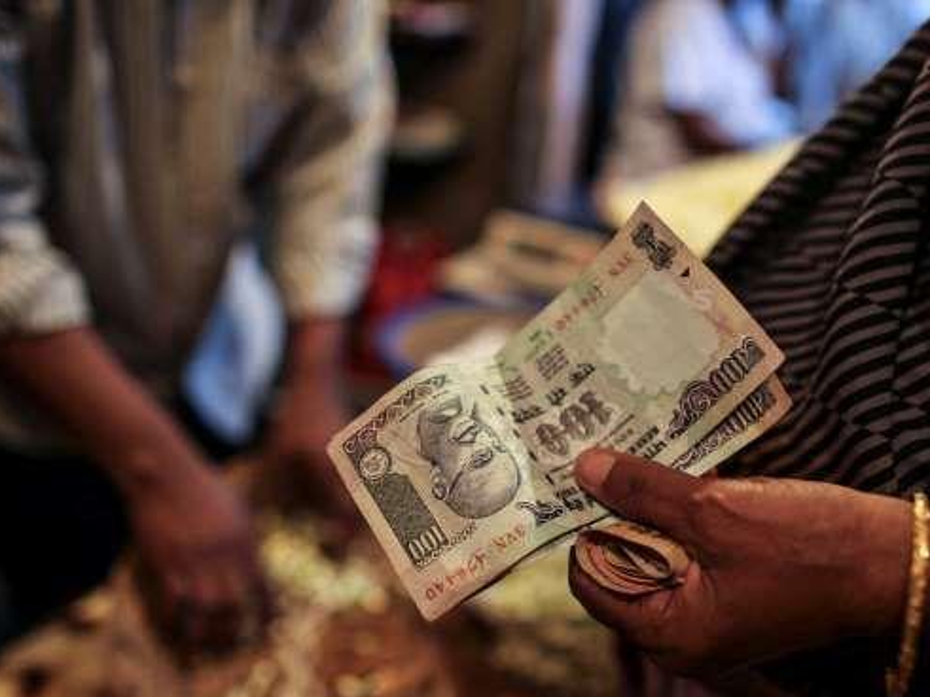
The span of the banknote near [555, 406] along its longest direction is 15.1 cm.
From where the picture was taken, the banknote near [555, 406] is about 54.2 cm away.
